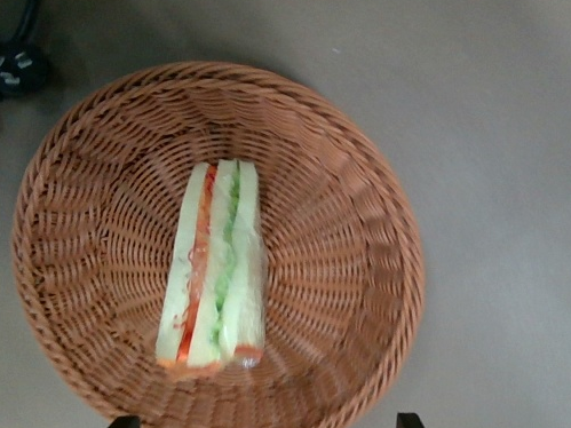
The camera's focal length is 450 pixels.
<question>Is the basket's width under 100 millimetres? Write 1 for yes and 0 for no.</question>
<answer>0</answer>
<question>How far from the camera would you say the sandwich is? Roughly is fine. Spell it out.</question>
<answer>two hundred sixty-nine millimetres</answer>
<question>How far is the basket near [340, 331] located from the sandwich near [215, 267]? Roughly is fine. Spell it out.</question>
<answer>one hundred thirty-four millimetres</answer>
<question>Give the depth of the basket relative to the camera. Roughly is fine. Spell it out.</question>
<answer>three hundred sixty-two millimetres</answer>
